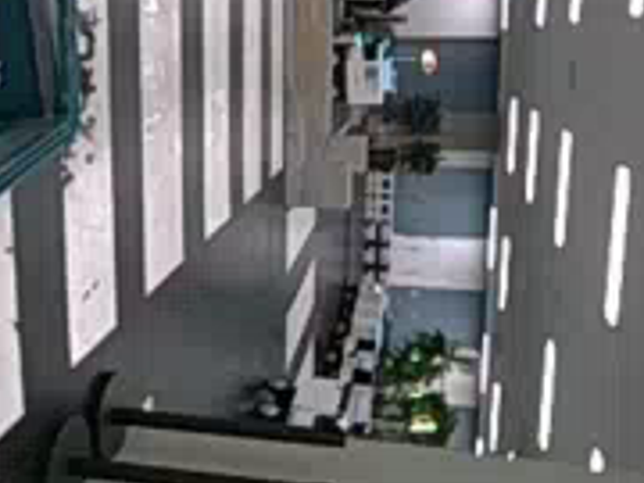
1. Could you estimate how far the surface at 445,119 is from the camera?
Close to 1368.8 cm.
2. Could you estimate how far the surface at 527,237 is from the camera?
Close to 1072.6 cm.
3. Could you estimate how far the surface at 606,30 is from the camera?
Close to 683.6 cm.
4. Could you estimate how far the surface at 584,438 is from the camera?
Close to 715.8 cm.
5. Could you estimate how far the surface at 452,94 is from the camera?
Close to 1353.7 cm.
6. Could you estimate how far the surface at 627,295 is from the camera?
Close to 604.5 cm.
